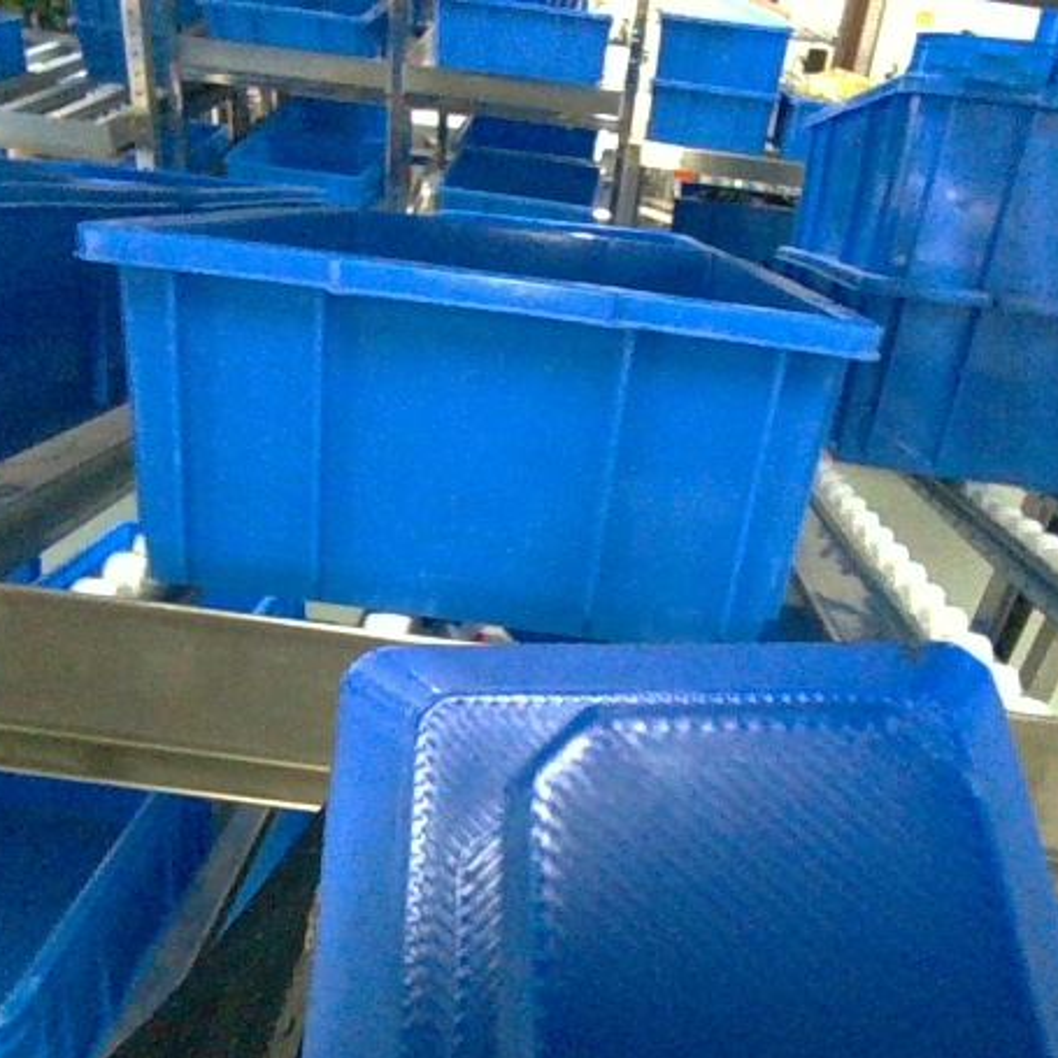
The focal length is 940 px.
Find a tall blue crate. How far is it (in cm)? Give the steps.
Position in the image: (1049, 396)
Opposite edges: (993, 480), (1022, 299)
Apparent size = √((1022 − 993)² + (480 − 299)²) = 183 px
Physical size ≈ 16.3 cm
Depth = focal length × physical size ÷ apparent size = 940 × 16.3 ÷ 183 = 83.7 cm
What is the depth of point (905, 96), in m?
0.76
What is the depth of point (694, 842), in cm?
6.6
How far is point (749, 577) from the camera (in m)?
0.44
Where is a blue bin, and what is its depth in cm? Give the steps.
Position in the image: (631, 389)
Opposite edges: (136, 390), (817, 452)
Apparent size = √((817 − 136)² + (452 − 390)²) = 684 px
Physical size ≈ 30.4 cm
Depth = focal length × physical size ÷ apparent size = 940 × 30.4 ÷ 684 = 41.8 cm
